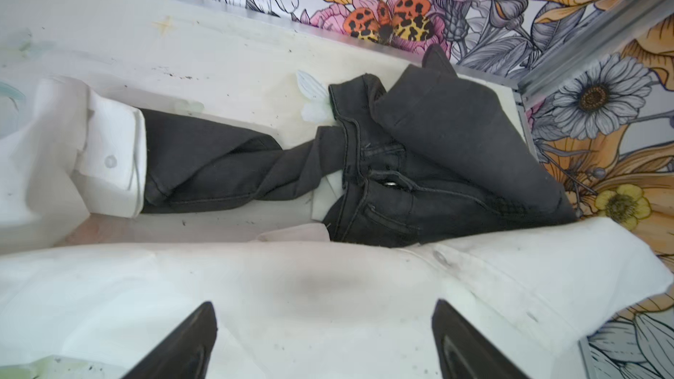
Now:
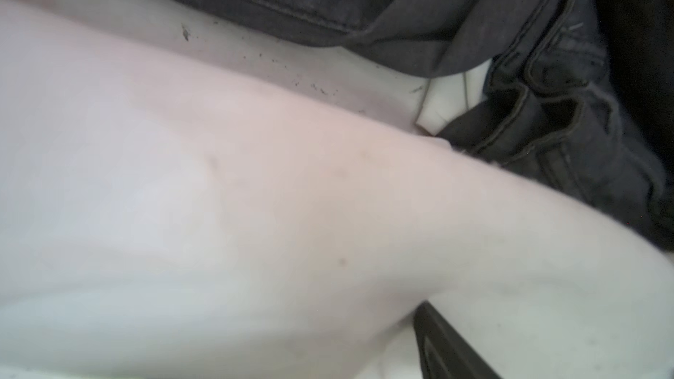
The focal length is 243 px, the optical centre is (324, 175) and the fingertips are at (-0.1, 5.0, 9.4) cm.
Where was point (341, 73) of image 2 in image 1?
[261, 210]
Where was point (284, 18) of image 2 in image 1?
[221, 202]
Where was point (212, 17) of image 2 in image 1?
[194, 213]
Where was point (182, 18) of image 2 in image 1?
[182, 218]
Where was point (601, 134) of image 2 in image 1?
[387, 190]
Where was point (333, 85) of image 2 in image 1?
[257, 218]
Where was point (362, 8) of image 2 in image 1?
[255, 183]
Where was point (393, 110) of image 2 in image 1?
[296, 217]
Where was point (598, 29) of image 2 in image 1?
[389, 139]
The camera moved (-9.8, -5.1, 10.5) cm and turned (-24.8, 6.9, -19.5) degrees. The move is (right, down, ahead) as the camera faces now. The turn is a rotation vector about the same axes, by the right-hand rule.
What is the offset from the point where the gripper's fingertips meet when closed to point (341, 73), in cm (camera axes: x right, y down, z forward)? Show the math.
Match in image 1: (261, 210)
Lens distortion: small
With the camera's turn undone = (261, 210) rotated by (24.8, -6.9, 19.5) degrees = (234, 72)
Shift in x = 234 - 341 = -107 px
Pixels from centre = 234 - 324 = -90 px
Depth = (focal length * move right - pixels from centre * move ahead) / shift = (243 * (-9.8) - (-90) * 10.5) / (-107) = (-2381.4 - (-945)) / (-107) = -1436.4 / (-107) = 13.4 cm
Right of the camera ~ 1.0 cm
Down from the camera ~ -5.3 cm
From the fingertips = (right, down, depth) - fingertips = (1.0, -5.3, 13.4) - (-0.1, 5.0, 9.4) = (1.1, -10.3, 4.0) cm
If I closed now, would that point be between the fingertips? no
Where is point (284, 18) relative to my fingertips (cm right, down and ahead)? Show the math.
Match in image 1: (221, 202)
Lens distortion: small
With the camera's turn undone = (221, 202) rotated by (24.8, -6.9, 19.5) degrees = (190, 46)
Shift in x = 190 - 284 = -94 px
Pixels from centre = 190 - 324 = -134 px
Depth = (focal length * move right - pixels from centre * move ahead) / shift = (243 * (-9.8) - (-134) * 10.5) / (-94) = (-2381.4 - (-1407)) / (-94) = -974.4 / (-94) = 10.4 cm
Right of the camera ~ -1.7 cm
Down from the camera ~ -6.4 cm
From the fingertips = (right, down, depth) - fingertips = (-1.7, -6.4, 10.4) - (-0.1, 5.0, 9.4) = (-1.6, -11.4, 1.0) cm
If I closed now, would that point be between the fingertips? no
